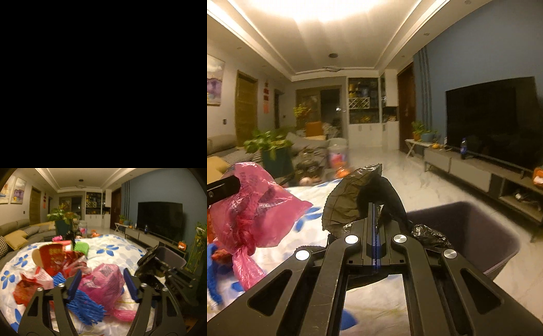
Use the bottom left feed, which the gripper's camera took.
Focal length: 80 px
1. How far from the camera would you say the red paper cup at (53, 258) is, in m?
Roughly 0.175 m.
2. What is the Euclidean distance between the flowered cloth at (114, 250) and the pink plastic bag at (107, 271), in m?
Roughly 0.203 m.
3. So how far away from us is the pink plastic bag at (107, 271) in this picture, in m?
Roughly 0.131 m.
